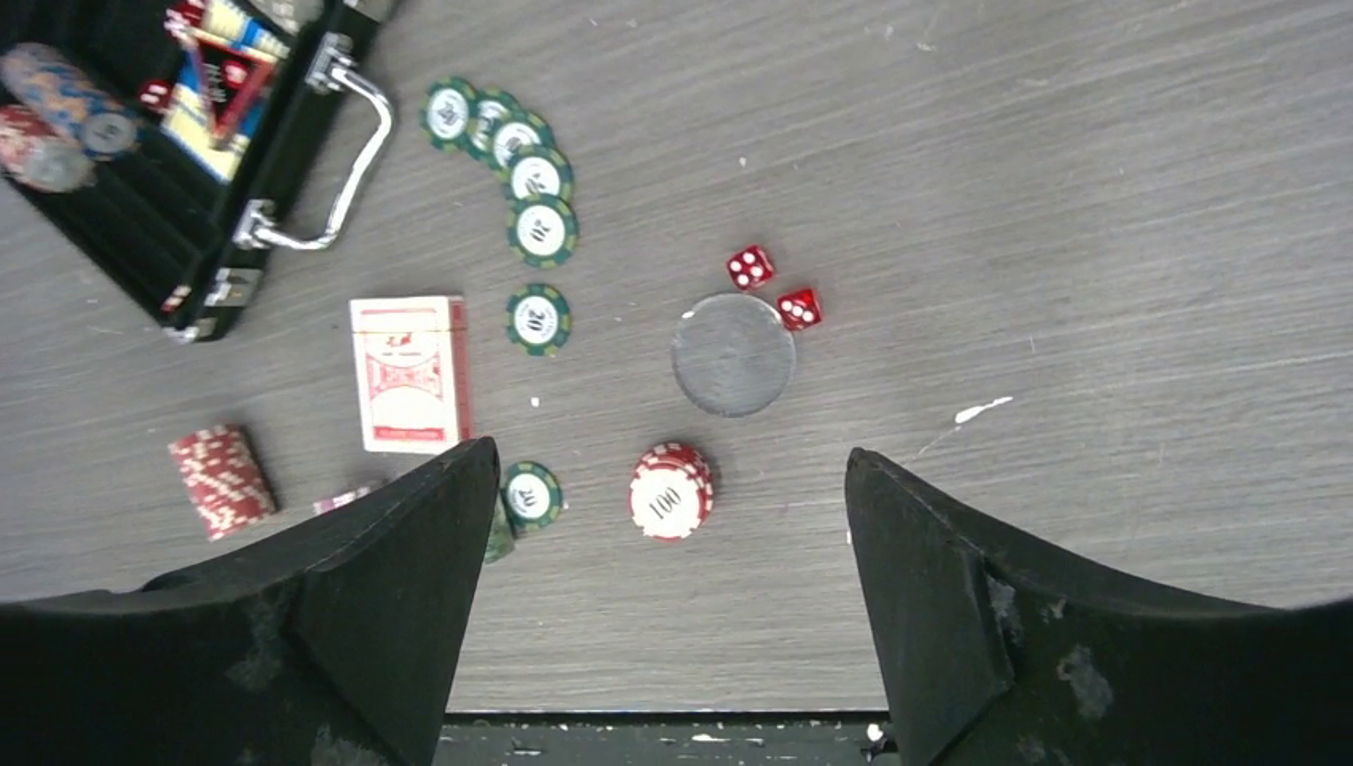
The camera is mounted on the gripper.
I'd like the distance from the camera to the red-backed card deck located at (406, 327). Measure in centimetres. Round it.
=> About 39cm.
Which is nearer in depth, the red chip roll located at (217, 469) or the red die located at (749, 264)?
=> The red die.
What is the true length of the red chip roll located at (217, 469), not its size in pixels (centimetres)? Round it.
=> About 7cm.
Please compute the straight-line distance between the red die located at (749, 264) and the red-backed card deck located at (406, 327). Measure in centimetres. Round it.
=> About 20cm.
